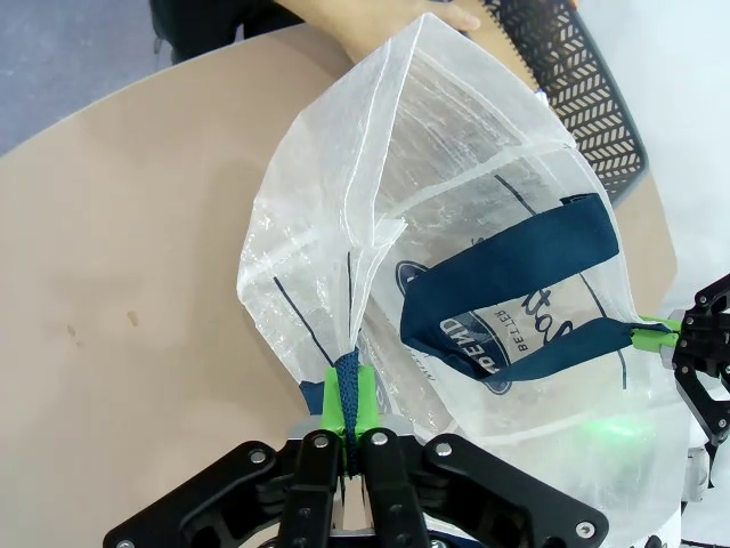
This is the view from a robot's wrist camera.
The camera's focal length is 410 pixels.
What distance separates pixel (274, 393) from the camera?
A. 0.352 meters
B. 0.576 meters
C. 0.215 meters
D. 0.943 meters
A
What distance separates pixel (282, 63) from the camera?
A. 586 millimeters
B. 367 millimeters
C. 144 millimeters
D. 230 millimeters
B
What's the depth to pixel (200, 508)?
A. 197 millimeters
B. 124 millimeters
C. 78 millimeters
C
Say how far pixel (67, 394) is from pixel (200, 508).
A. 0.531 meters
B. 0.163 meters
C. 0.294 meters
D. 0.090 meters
C
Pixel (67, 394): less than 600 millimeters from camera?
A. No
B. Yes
B
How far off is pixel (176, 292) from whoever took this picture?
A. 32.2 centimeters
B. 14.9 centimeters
A
